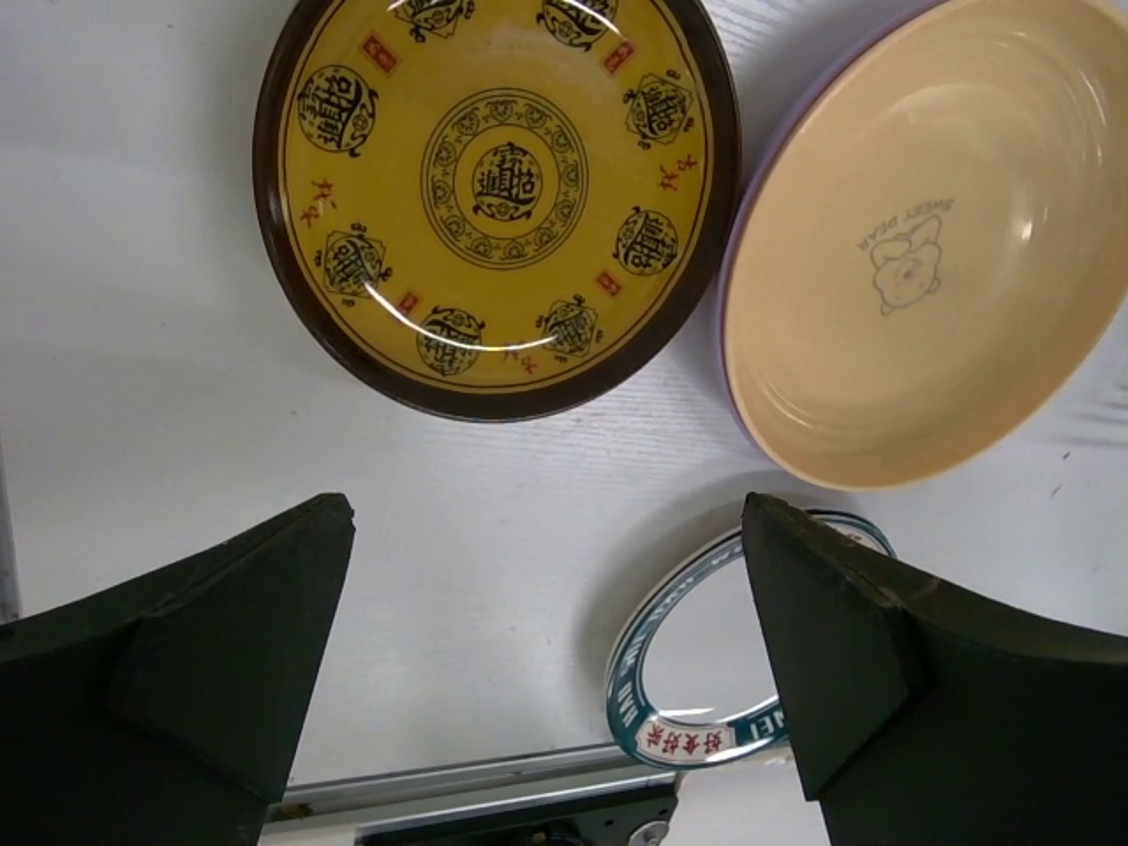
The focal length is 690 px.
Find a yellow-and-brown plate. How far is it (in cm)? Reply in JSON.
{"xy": [496, 184], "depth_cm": 21.5}
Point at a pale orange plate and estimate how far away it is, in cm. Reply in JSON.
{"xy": [929, 256], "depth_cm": 30.1}
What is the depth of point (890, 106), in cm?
25.7
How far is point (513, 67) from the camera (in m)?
0.20
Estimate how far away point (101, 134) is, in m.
0.19
